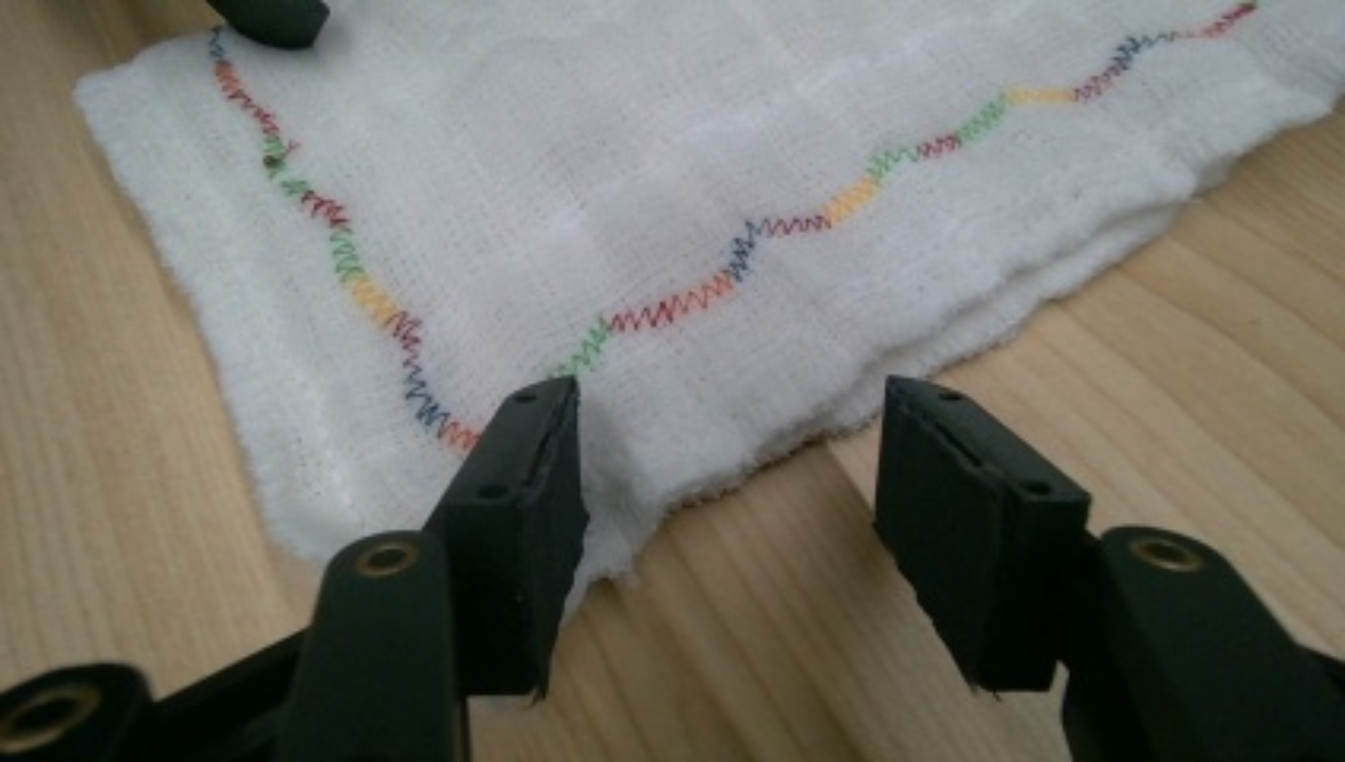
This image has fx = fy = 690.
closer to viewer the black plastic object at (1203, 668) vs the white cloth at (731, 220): The black plastic object
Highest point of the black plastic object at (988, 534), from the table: 3.8 cm
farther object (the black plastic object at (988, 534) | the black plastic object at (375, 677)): The black plastic object at (988, 534)
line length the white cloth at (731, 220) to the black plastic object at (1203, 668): 9.9 cm
